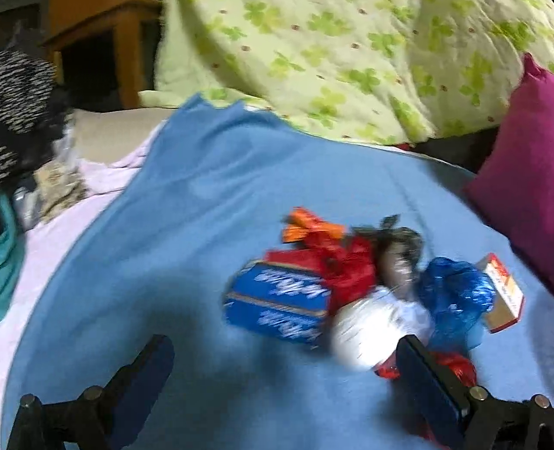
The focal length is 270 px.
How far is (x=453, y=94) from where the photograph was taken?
1.916ft

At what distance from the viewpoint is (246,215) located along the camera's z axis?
366 mm

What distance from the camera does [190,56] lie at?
2.449 ft

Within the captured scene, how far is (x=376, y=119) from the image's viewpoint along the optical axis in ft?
2.333

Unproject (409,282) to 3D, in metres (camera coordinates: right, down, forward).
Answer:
(0.126, 0.051, 0.225)

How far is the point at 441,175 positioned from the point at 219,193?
51.4 cm

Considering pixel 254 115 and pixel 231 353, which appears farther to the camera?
pixel 254 115

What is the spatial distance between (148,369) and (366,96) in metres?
0.846

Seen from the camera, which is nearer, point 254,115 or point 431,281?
point 431,281

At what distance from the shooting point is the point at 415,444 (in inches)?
5.50

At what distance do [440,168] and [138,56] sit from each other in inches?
37.28

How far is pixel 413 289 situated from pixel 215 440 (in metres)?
0.224

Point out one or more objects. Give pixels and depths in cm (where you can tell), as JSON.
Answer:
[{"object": "white wad", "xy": [363, 336], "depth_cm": 16.0}, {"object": "wooden cabinet", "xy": [97, 20]}, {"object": "red bag", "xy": [460, 368]}, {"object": "blue box", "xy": [279, 306], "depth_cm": 21.7}, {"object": "blue blanket", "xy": [205, 206], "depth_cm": 37.7}, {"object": "green floral quilt", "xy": [348, 42], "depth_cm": 68.9}]

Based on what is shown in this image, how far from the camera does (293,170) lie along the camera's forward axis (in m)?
0.477

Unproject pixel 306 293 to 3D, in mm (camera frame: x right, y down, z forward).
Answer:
(26, 59, 221)

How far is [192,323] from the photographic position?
23.5 cm

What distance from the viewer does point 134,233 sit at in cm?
33.0

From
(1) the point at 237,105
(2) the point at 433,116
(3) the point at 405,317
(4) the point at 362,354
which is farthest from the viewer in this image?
(2) the point at 433,116
